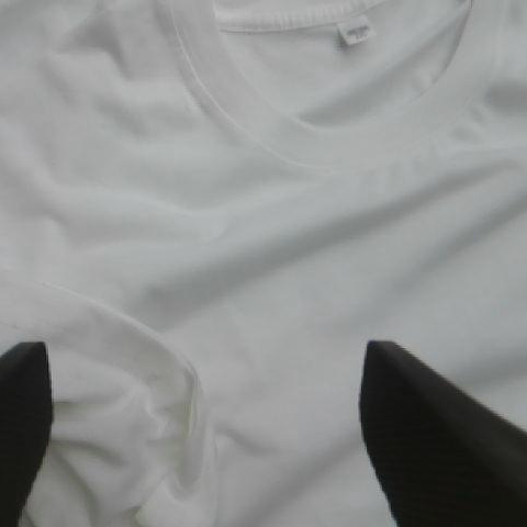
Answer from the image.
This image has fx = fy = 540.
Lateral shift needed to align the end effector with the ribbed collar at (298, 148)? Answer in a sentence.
The TCP must translate sideways to align with the ribbed collar at (298, 148), by 4.5 centimeters to the right.
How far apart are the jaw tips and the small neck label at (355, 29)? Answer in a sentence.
From the fingertips, the distance to the small neck label at (355, 29) comes to 21.6 centimeters.
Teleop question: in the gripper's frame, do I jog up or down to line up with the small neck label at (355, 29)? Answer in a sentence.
To aim directly at the small neck label at (355, 29), the end effector must shift, in its own frame, up.
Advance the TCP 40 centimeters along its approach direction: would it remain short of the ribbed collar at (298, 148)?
No.
